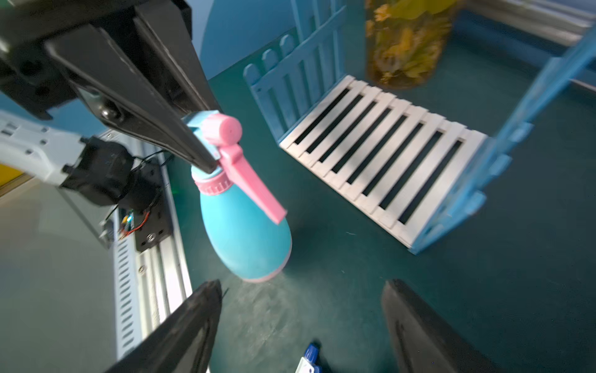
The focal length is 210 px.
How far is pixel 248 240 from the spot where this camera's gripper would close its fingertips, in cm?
11.5

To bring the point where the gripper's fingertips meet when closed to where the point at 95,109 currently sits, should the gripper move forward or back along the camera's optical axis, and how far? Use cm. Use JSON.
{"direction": "forward", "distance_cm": 3.4}

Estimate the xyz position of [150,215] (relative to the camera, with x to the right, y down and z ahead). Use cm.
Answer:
(-29.8, 6.7, 42.5)

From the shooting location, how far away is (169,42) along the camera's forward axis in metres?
0.113

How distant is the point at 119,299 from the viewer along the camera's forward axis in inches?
14.61

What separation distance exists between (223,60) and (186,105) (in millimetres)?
582

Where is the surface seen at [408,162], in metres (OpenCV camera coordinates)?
(0.185, -0.027, 0.344)

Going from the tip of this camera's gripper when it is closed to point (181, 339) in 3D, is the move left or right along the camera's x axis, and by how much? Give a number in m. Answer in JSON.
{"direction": "left", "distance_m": 0.041}

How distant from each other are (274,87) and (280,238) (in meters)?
0.238

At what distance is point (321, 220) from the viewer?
346 mm

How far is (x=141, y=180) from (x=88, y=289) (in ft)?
0.714

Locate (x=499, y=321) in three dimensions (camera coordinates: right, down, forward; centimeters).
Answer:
(23.6, 15.4, 24.3)

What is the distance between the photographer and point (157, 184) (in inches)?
17.78

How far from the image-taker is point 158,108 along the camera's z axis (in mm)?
114

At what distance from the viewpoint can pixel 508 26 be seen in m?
0.403

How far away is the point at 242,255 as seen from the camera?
20.6 centimetres

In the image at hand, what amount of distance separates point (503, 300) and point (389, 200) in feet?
0.545

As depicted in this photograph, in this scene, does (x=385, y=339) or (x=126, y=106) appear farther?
(x=385, y=339)

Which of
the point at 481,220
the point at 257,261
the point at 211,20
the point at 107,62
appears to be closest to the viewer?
the point at 107,62

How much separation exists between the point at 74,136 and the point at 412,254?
20.44 inches

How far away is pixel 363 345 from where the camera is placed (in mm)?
261

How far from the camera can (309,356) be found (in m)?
0.259

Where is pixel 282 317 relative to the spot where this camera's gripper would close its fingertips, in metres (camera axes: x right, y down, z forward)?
(-0.021, 0.131, 0.199)

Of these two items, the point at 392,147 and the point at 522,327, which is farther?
the point at 392,147

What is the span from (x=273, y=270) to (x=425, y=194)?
251 millimetres

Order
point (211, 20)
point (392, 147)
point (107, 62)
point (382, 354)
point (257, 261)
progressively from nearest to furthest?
point (107, 62)
point (257, 261)
point (382, 354)
point (392, 147)
point (211, 20)

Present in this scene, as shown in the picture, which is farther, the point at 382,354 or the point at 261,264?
the point at 382,354
